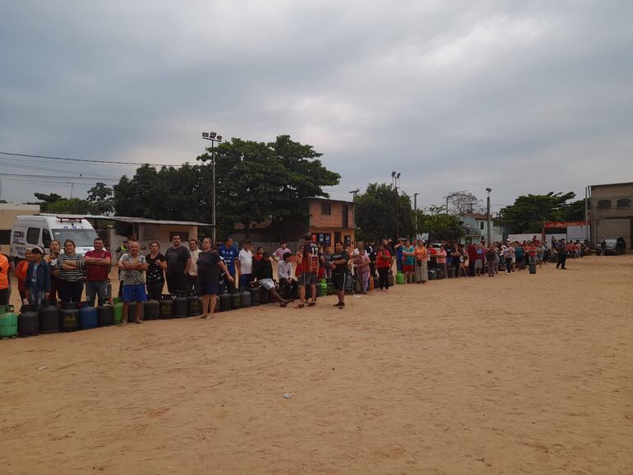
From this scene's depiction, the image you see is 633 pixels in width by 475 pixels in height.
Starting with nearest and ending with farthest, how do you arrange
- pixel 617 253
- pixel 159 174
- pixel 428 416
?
pixel 428 416 → pixel 159 174 → pixel 617 253

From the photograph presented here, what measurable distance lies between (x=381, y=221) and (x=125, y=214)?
2571 cm

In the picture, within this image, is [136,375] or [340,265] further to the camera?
[340,265]

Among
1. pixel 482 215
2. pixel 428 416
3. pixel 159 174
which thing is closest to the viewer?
pixel 428 416

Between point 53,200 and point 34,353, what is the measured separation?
61212 mm

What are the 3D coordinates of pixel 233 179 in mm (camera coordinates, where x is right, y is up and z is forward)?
(-6287, 4410, 34219)

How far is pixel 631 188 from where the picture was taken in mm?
54656

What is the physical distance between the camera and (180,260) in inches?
428

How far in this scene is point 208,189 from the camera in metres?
34.3

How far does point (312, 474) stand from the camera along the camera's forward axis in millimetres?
3514

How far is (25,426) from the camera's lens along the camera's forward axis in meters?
4.39

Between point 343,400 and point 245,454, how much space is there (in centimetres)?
154

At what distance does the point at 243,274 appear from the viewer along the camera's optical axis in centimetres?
1255

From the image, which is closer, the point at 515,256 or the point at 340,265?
the point at 340,265

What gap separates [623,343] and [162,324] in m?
8.76

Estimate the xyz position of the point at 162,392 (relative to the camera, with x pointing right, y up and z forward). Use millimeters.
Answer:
(-1844, -1854, 5379)

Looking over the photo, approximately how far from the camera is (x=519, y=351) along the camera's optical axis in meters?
7.20

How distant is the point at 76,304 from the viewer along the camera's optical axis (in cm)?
903

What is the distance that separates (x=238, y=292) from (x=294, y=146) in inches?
1045

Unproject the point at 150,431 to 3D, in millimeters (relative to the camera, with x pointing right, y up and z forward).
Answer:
(-1584, -1849, 4277)

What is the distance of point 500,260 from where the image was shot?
78.3ft

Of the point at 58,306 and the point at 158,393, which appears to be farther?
the point at 58,306

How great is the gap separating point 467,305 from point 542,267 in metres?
18.8
